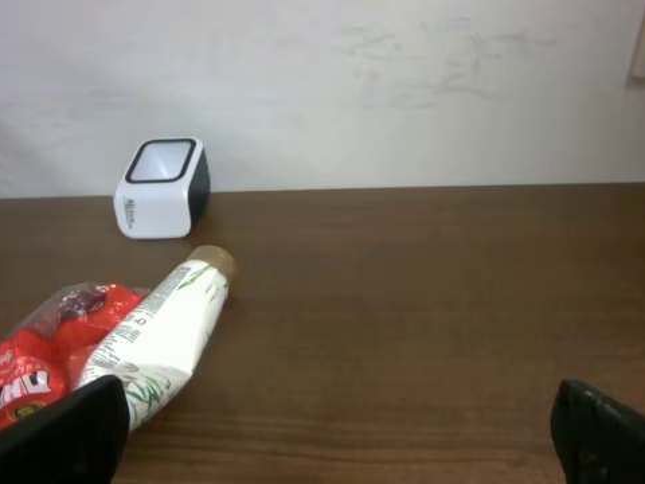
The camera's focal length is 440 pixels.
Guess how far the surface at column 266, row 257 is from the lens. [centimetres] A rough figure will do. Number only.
48

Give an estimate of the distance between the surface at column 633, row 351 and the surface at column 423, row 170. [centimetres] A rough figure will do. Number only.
36

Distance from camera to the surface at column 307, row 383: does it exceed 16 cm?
Yes.

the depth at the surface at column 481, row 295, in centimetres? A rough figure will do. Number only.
40

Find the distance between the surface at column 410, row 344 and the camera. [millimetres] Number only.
347

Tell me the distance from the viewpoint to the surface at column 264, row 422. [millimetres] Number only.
292

